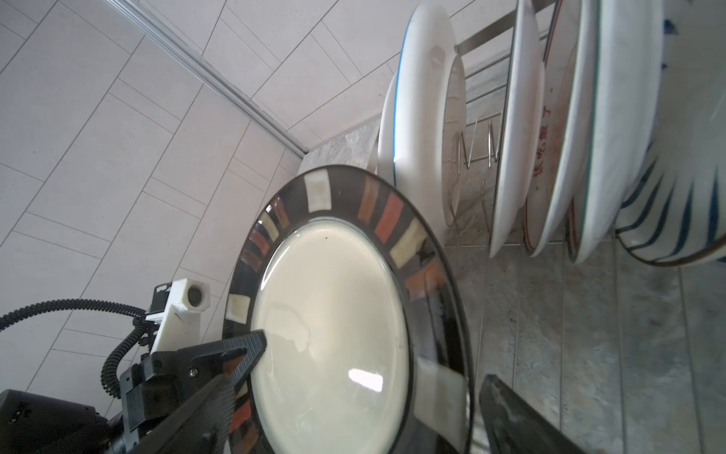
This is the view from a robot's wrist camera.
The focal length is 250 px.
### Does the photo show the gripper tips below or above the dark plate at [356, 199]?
Below

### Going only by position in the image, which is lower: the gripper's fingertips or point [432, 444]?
Point [432, 444]

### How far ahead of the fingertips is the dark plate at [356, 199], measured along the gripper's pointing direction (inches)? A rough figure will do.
4in

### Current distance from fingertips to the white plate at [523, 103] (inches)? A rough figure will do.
7in

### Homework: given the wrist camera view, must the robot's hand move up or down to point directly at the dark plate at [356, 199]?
Up

